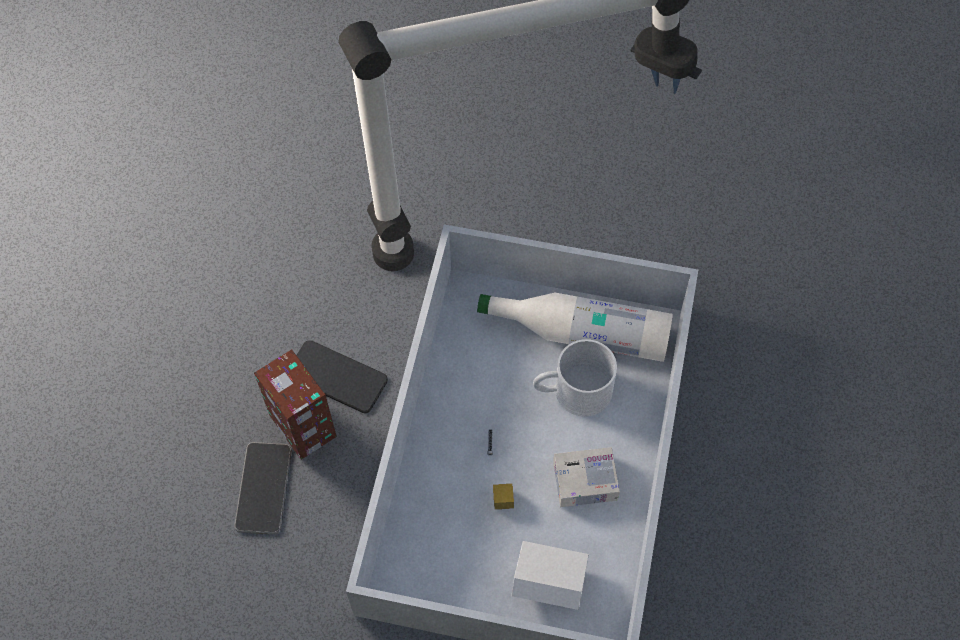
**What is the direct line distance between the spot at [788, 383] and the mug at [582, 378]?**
0.32 meters.

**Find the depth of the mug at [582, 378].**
2.11 meters.

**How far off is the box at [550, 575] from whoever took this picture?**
1.91 meters.

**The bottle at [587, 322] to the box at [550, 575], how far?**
0.40 meters.

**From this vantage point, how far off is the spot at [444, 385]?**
2.12 meters.

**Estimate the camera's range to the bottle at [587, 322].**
2.08 meters.

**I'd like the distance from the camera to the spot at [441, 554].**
1.99 meters.

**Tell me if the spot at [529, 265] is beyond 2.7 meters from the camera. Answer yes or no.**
No.

